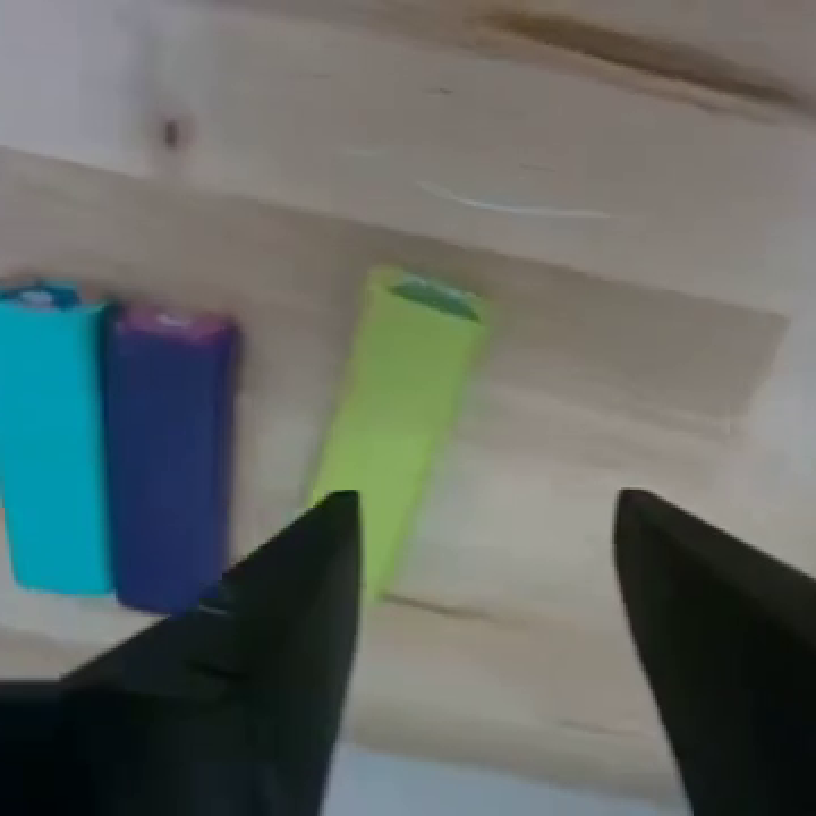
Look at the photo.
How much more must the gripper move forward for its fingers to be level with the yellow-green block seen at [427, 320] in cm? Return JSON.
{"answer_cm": 4.0}

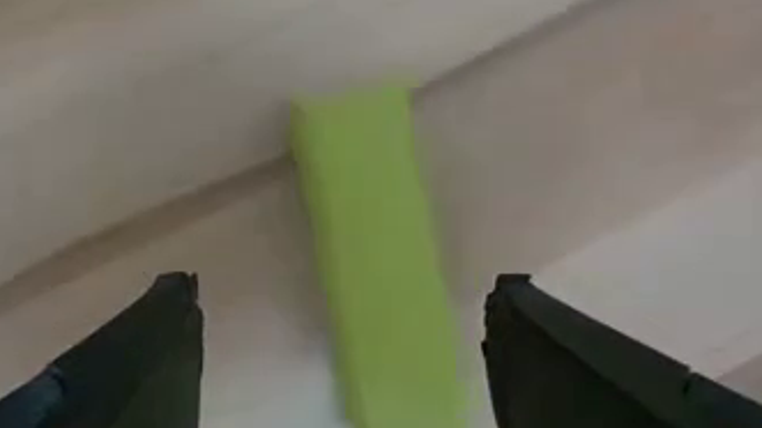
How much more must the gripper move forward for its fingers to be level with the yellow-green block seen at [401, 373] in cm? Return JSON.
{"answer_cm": 3.4}

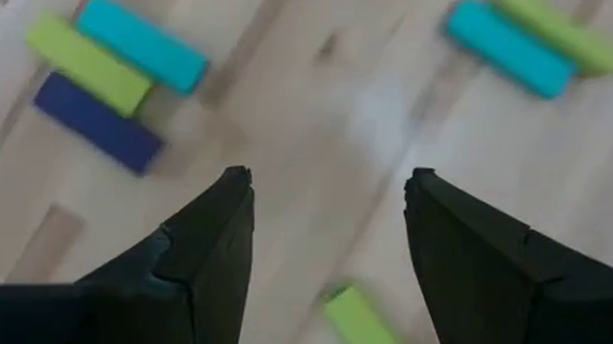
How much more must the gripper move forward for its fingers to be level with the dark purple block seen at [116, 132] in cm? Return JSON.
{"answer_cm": 15.0}

